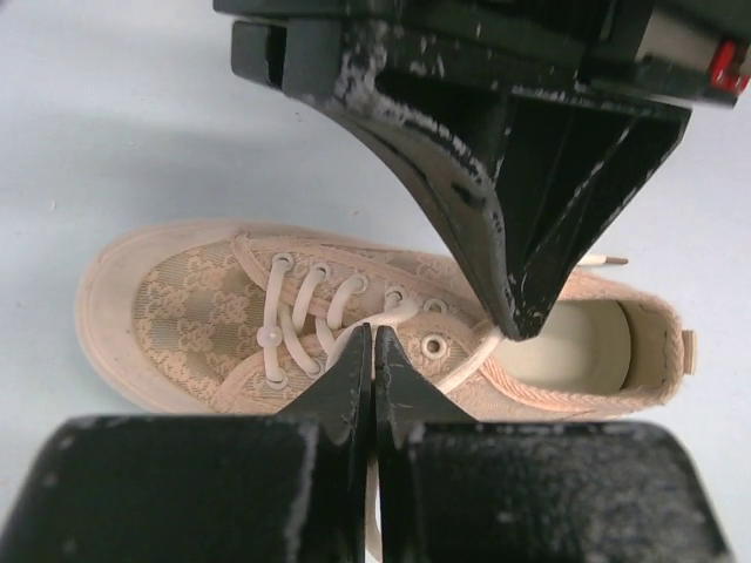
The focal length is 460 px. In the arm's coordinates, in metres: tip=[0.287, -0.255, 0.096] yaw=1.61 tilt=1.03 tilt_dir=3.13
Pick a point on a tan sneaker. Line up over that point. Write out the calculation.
Tan sneaker: pixel (207, 316)
Spot straight below the gripper: (363, 344)
Gap right in the picture ≈ -0.067 m
Gap up in the picture ≈ 0.012 m
Picture right, in the arm's axes = (cos(yaw), sin(yaw)) = (cos(1.61), sin(1.61)) = (-0.039, 0.999)
Picture up, in the arm's axes = (-sin(yaw), cos(yaw)) = (-0.999, -0.039)
Move = gap right × picture right + gap up × picture up = -0.067 × (-0.039, 0.999) + 0.012 × (-0.999, -0.039) = (-0.009, -0.067) m
Target = tip + move = (0.287, -0.255) + (-0.009, -0.067) = (0.278, -0.322) m
Length of the move = √((-0.009)² + (-0.067)²) = 0.068 m
Lined up already (within 0.02 m)? 0.068 ≥ 0.02, so no
